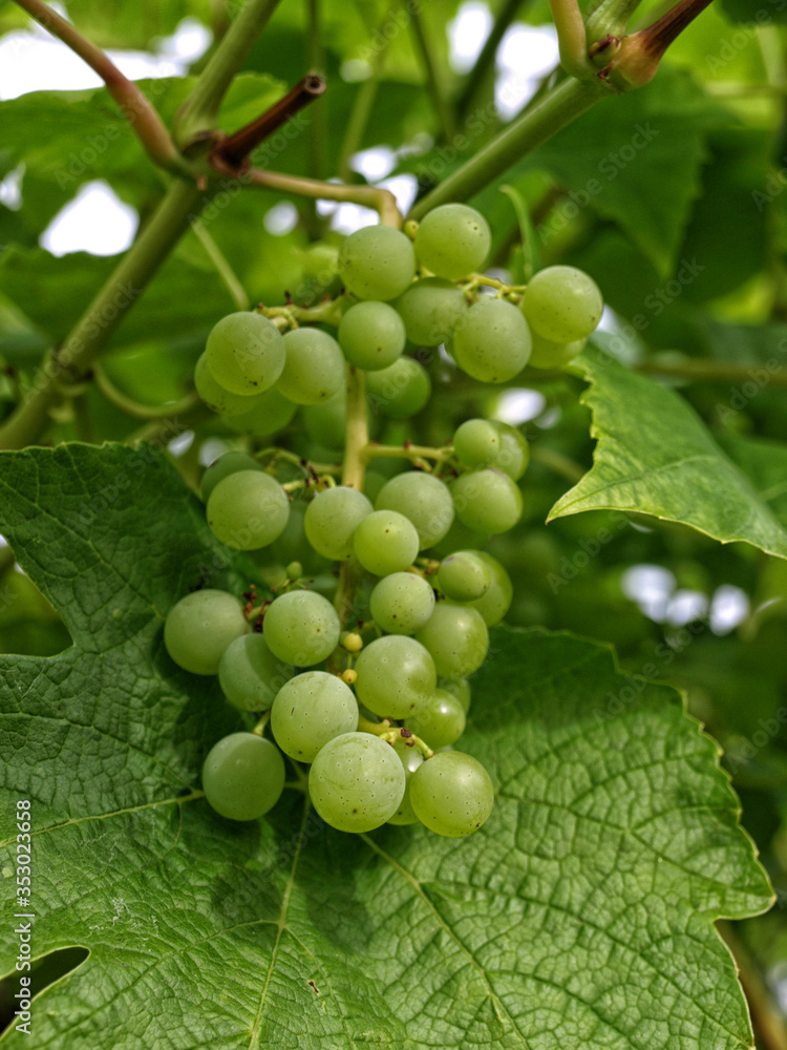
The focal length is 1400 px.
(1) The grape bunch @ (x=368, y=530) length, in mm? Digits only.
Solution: 113
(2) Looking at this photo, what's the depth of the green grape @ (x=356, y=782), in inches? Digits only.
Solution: 8.9
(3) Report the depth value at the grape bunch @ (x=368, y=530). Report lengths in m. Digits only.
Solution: 0.249
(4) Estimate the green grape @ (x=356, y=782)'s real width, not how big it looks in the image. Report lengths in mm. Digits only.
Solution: 16
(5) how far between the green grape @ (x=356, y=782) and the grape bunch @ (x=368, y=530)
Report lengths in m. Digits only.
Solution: 0.047
